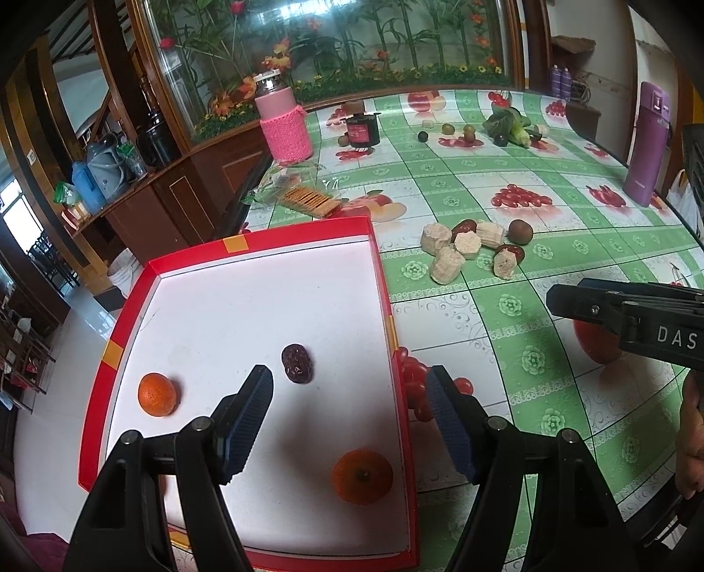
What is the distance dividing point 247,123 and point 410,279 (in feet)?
4.116

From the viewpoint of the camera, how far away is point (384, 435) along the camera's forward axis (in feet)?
0.472

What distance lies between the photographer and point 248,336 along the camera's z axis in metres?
0.202

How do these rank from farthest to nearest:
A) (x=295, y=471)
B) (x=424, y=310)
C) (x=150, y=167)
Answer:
1. (x=150, y=167)
2. (x=424, y=310)
3. (x=295, y=471)

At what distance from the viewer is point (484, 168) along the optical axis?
32.7 centimetres

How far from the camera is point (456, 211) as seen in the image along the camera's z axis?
0.884 feet

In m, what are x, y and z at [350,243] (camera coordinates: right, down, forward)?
(0.000, -0.051, 0.255)

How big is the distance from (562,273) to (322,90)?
1304mm

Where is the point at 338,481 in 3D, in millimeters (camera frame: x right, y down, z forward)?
(-5, 91, 112)

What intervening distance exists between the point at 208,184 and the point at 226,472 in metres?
1.484

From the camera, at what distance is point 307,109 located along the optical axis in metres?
0.988

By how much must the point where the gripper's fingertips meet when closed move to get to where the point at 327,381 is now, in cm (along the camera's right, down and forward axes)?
(-1.4, 2.0, 4.0)

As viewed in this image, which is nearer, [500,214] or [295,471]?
[295,471]

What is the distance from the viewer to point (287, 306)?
0.217 m

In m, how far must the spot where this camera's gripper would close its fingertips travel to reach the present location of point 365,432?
0.049

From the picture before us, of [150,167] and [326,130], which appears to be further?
[150,167]

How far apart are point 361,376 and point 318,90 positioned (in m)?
1.341

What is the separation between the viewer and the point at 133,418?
16.0cm

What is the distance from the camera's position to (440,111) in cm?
48.9

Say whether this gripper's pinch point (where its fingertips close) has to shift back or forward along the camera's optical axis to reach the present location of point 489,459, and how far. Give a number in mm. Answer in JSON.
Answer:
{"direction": "back", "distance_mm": 71}

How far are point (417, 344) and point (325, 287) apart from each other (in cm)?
8.9

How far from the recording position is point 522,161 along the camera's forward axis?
33.4 centimetres

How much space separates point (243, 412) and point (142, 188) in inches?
56.02

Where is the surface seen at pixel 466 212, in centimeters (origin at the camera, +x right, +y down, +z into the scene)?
(12.7, -9.2, 26.5)

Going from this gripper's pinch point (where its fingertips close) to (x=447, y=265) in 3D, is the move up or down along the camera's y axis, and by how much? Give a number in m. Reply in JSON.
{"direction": "up", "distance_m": 0.060}

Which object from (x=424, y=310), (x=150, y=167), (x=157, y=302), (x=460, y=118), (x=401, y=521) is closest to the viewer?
(x=401, y=521)

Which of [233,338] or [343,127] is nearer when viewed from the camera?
[233,338]
